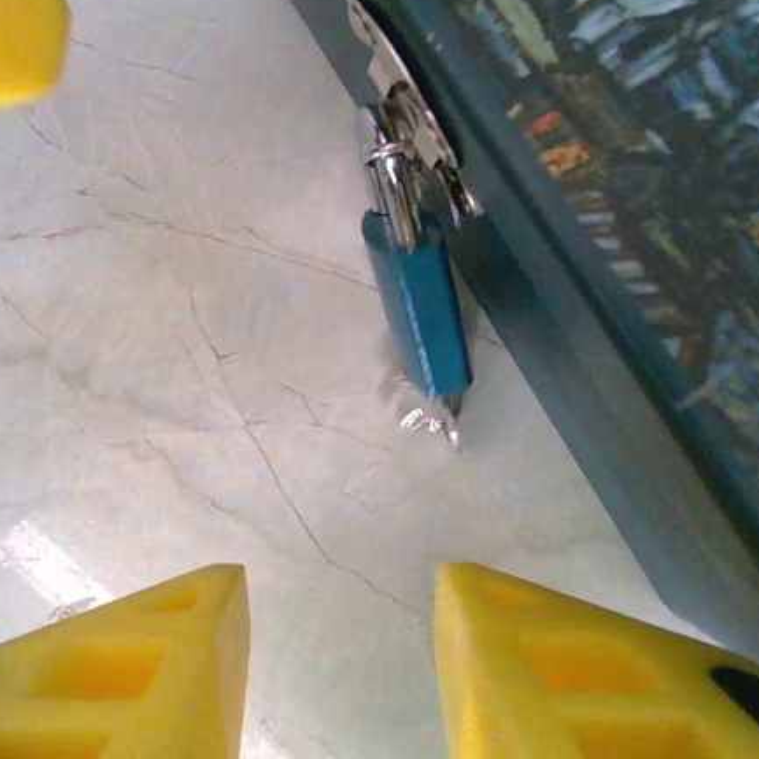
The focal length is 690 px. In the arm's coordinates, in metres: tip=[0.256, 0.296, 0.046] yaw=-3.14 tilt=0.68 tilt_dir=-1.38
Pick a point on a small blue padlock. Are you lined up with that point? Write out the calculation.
Small blue padlock: at (418, 307)
Where the gripper would land if it went straight down: (367, 569)
Gap right in the picture ≈ 0.011 m
Gap up in the picture ≈ 0.041 m
Picture right, in the arm's axes = (cos(yaw), sin(yaw)) = (cos(-3.14), sin(-3.14)) = (-1.000, -0.002)
Picture up, in the arm's axes = (-sin(yaw), cos(yaw)) = (0.002, -1.000)
Move = gap right * picture right + gap up * picture up = 0.011 * (-1.000, -0.002) + 0.041 * (0.002, -1.000) = (-0.011, -0.041) m
Goal = tip + move = (0.256, 0.296) + (-0.011, -0.041) = (0.245, 0.255) m
Length of the move = sqrt((-0.011)^2 + (-0.041)^2) = 0.042 m
Lined up (within 0.02 m)? 0.042 >= 0.02, so no
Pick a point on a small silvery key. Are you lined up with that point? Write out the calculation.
Small silvery key: at (440, 425)
Where the gripper would land if it went straight down: (367, 569)
Gap right in the picture ≈ 0.014 m
Gap up in the picture ≈ 0.026 m
Picture right, in the arm's axes = (cos(yaw), sin(yaw)) = (cos(-3.14), sin(-3.14)) = (-1.000, -0.002)
Picture up, in the arm's axes = (-sin(yaw), cos(yaw)) = (0.002, -1.000)
Move = gap right * picture right + gap up * picture up = 0.014 * (-1.000, -0.002) + 0.026 * (0.002, -1.000) = (-0.014, -0.026) m
Goal = tip + move = (0.256, 0.296) + (-0.014, -0.026) = (0.242, 0.270) m
Length of the move = sqrt((-0.014)^2 + (-0.026)^2) = 0.030 m
Lined up (within 0.02 m)? 0.030 >= 0.02, so no
